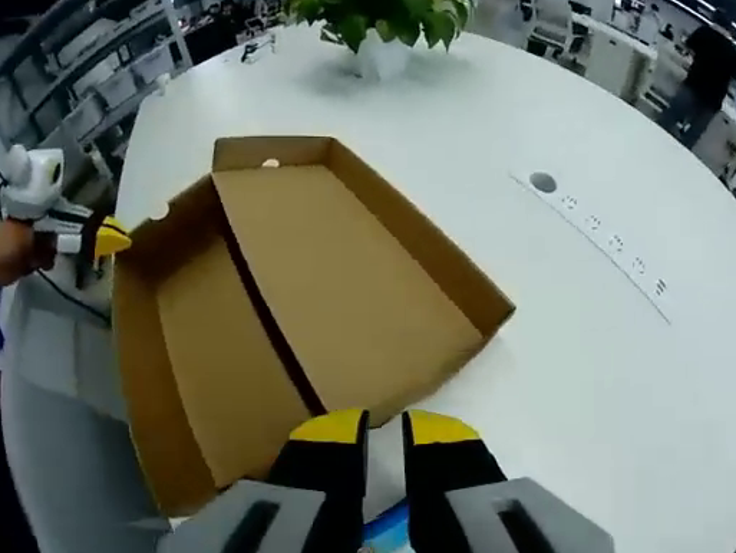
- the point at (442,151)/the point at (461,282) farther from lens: the point at (442,151)
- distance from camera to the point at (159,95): 942mm
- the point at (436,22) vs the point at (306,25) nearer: the point at (436,22)
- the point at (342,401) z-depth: 161mm
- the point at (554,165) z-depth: 360mm
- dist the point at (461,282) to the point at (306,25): 1641mm
